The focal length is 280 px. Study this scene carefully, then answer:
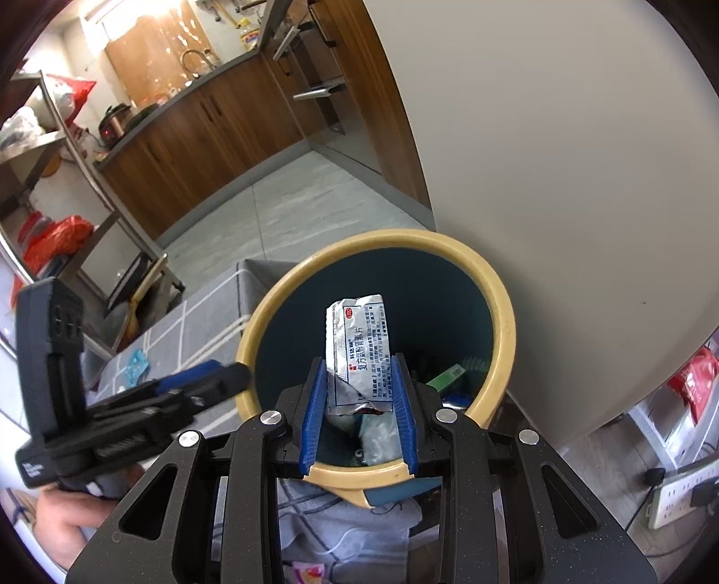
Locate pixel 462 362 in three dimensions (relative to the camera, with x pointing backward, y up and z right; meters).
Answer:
(-0.362, -0.091, 0.143)

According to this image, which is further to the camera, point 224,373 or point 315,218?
point 315,218

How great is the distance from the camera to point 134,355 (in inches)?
16.05

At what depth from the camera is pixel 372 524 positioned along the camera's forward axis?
215mm

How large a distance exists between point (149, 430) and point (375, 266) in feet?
0.910

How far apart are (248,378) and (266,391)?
0.385ft

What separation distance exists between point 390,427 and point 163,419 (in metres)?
0.232

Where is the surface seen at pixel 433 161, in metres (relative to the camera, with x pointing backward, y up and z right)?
(-0.245, 0.136, 0.073)

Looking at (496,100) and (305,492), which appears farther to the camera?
(305,492)

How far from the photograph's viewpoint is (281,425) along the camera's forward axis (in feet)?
0.242

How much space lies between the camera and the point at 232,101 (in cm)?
115.4

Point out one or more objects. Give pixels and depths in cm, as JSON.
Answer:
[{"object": "foil sachet", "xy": [360, 355], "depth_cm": 12.3}]

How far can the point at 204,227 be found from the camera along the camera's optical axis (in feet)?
4.595

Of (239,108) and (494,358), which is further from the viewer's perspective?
(239,108)

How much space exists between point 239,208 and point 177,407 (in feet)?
4.788

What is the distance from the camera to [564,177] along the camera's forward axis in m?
0.115

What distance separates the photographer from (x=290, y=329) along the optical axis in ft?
1.035

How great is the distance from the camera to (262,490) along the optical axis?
0.050 metres
